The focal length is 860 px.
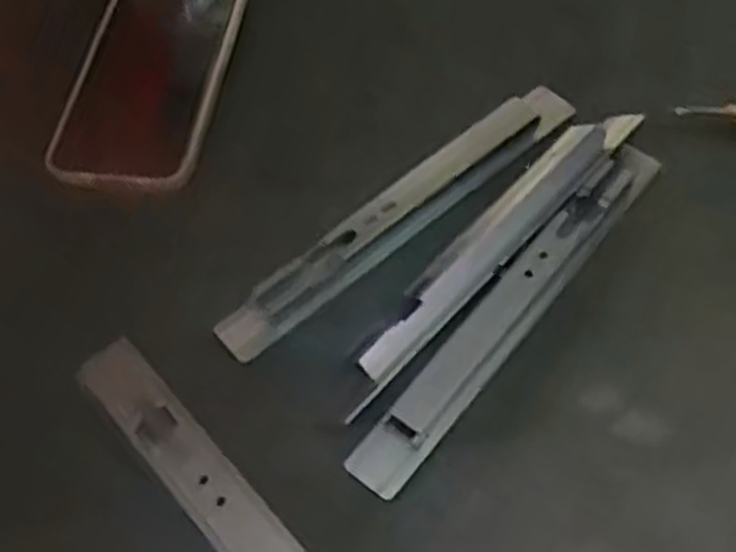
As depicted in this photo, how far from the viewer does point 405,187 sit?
423 mm

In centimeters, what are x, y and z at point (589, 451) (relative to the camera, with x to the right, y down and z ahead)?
(9.3, 7.4, 36.0)

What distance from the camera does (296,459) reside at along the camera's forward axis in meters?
0.37

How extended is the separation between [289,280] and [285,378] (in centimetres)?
4.8

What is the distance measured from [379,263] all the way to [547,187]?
9.1cm

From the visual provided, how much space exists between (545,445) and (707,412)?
0.07 meters

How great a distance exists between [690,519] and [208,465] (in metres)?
0.20

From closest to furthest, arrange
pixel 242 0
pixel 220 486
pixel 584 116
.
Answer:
pixel 220 486
pixel 584 116
pixel 242 0

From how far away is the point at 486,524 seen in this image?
352 mm

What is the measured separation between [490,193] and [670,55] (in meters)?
0.15

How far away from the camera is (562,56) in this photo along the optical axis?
48.6cm

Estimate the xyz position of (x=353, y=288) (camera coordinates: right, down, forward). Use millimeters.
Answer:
(-7, 6, 406)

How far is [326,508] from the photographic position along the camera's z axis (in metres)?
0.36

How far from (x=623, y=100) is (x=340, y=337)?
20.8 centimetres

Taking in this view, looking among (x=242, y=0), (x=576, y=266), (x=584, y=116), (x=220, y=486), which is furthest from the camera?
(x=242, y=0)

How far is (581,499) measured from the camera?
1.144ft

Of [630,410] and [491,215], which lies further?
[491,215]

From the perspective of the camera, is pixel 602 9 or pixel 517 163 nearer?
pixel 517 163

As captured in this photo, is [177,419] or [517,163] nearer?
[177,419]

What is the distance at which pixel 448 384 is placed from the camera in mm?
376

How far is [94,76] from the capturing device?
0.51 m

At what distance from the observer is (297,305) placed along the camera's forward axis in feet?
1.34

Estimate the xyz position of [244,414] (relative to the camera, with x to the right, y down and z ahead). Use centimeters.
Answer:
(-5.4, 6.1, 38.1)
